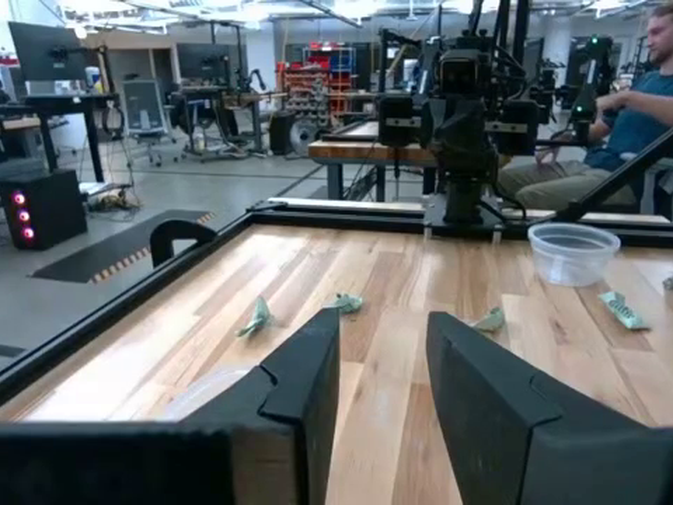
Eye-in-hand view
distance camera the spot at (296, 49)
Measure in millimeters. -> 4516
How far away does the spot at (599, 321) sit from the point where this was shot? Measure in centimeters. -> 46.9
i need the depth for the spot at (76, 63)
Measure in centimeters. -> 338.4
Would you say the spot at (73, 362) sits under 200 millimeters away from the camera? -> no
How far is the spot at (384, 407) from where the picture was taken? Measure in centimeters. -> 36.1
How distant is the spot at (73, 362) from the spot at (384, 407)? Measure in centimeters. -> 30.0
